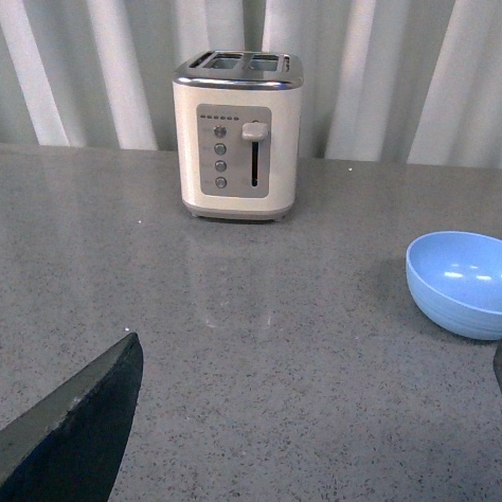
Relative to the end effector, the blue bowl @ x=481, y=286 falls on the right.
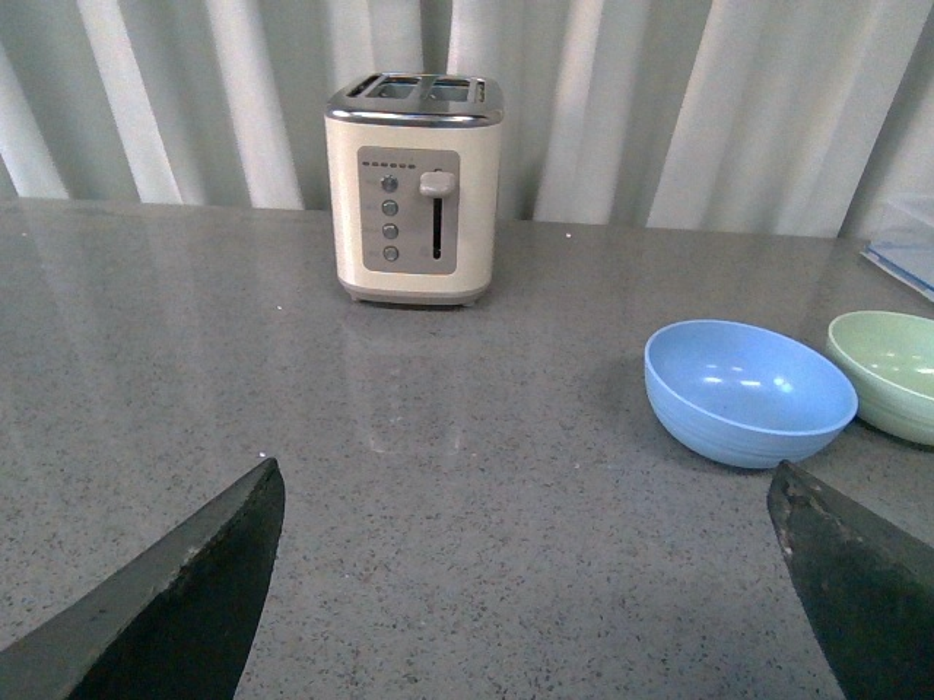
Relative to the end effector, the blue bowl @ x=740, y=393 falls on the right.
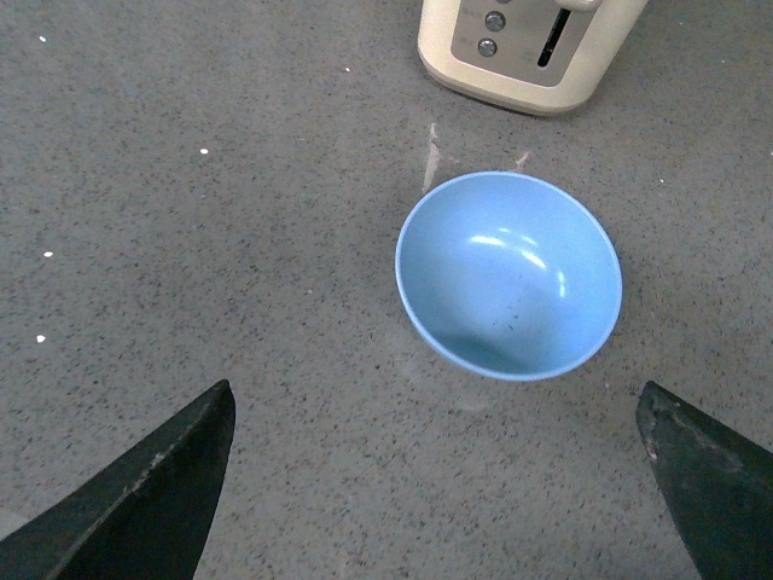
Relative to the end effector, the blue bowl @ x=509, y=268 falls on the right.
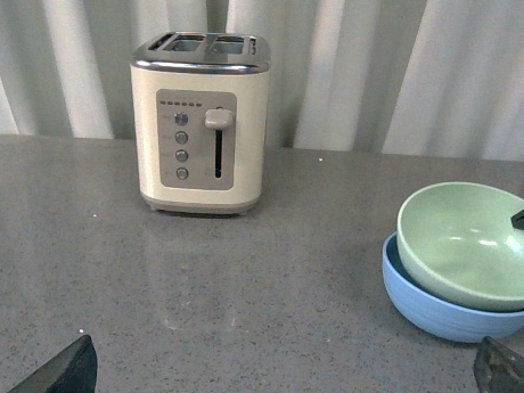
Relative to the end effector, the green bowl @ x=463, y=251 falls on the right.
